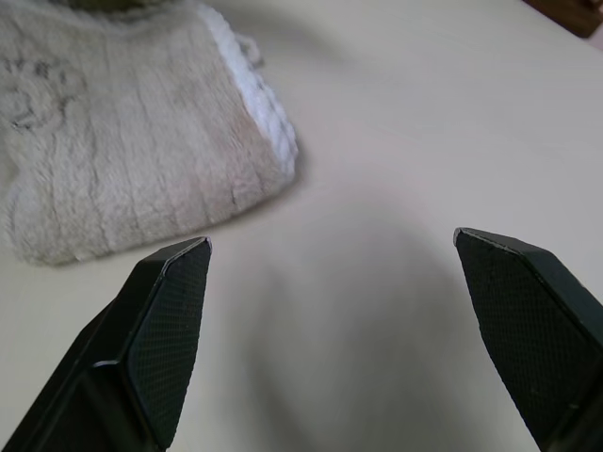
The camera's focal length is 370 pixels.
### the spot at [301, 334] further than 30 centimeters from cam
no

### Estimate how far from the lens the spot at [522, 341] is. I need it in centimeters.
7.2 centimeters

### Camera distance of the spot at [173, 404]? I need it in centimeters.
7.1 centimeters

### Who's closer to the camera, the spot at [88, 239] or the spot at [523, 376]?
the spot at [523, 376]

